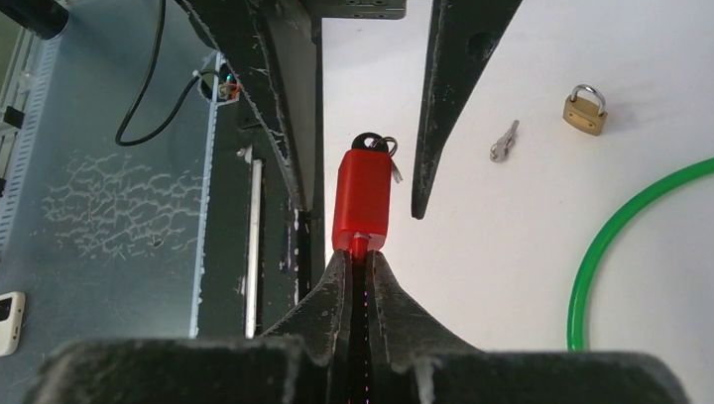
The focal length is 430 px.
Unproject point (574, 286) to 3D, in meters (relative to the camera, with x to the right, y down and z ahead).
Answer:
(0.179, 0.070, 0.345)

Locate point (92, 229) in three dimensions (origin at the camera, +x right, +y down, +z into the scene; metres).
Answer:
(-0.348, 0.036, 0.566)

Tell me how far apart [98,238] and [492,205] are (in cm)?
49.0

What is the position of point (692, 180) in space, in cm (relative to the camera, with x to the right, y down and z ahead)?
(28.0, -1.8, 34.8)

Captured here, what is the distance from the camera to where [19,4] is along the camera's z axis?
71.1 cm

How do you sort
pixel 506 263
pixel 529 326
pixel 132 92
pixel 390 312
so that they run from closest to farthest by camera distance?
pixel 390 312, pixel 529 326, pixel 506 263, pixel 132 92

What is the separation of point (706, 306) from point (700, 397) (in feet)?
0.219

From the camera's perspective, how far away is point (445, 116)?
0.135 m

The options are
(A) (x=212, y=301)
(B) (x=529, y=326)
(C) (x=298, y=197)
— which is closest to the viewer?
(C) (x=298, y=197)

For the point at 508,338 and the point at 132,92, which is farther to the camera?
the point at 132,92

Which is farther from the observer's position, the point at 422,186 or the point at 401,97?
the point at 401,97

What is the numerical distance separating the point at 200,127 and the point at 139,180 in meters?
0.108

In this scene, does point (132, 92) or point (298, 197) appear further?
point (132, 92)

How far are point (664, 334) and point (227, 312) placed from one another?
1.300ft

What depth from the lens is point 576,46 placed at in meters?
0.427

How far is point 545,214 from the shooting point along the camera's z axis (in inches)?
14.95

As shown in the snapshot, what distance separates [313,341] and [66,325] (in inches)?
22.91

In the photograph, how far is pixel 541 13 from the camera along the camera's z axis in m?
0.454

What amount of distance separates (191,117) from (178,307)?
252 mm

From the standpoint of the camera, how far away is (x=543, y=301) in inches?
13.98

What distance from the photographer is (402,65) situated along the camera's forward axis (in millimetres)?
492

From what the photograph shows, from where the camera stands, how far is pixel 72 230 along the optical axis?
1.896 feet

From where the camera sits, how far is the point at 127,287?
51.0 centimetres
